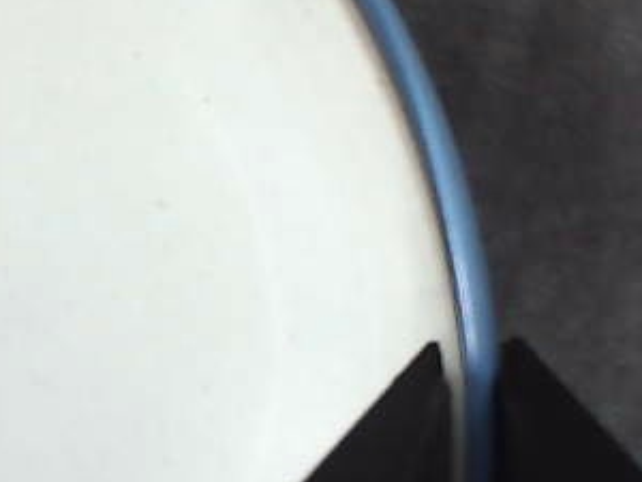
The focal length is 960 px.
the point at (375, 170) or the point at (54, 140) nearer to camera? point at (375, 170)
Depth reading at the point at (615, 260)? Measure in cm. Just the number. 18.0
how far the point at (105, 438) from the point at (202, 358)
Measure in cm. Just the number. 2.5
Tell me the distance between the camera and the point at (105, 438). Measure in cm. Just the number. 16.5
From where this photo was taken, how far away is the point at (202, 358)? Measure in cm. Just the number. 15.2
